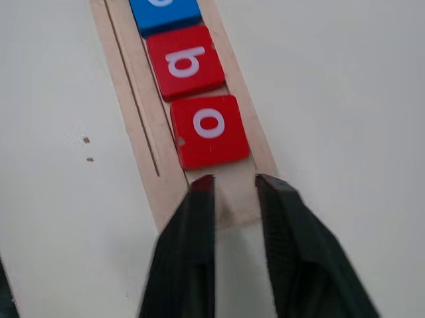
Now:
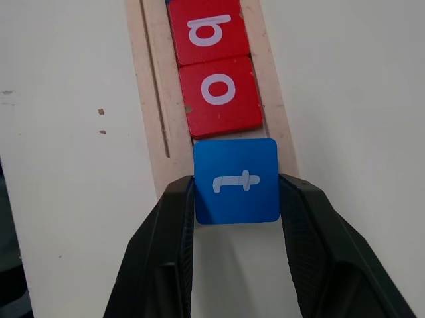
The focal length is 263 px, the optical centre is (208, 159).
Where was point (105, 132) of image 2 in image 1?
[92, 160]
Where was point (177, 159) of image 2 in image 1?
[167, 177]
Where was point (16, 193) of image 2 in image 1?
[2, 229]
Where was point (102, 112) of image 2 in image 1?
[87, 141]
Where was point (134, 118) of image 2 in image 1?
[121, 143]
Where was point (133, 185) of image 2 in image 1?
[126, 206]
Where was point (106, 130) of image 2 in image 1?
[93, 158]
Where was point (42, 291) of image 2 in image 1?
out of view
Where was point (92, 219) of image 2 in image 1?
[87, 245]
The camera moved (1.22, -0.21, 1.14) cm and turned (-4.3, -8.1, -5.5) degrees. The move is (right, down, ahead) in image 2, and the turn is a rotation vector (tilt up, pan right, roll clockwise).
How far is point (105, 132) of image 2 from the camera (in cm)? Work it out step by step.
In image 1: (92, 160)
Lens distortion: small
Without the rotation = (92, 160) rotated by (4.3, 8.1, 5.5) degrees = (135, 132)
Disparity in x = 135 - 105 = 30 px
Pixels from centre = 135 - 208 = -73 px
Depth = (focal length × move right - pixels from centre × move ahead) / disparity = (263 × 1.22 - (-73) × 1.14) / 30 = (320.86 - (-83.22)) / 30 = 404.08 / 30 = 13.5 cm
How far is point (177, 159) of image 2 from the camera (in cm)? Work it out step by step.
In image 1: (167, 177)
Lens distortion: small
Without the rotation = (167, 177) rotated by (4.3, 8.1, 5.5) degrees = (204, 155)
Disparity in x = 204 - 177 = 27 px
Pixels from centre = 204 - 208 = -4 px
Depth = (focal length × move right - pixels from centre × move ahead) / disparity = (263 × 1.22 - (-4) × 1.14) / 27 = (320.86 - (-4.56)) / 27 = 325.42 / 27 = 12.1 cm
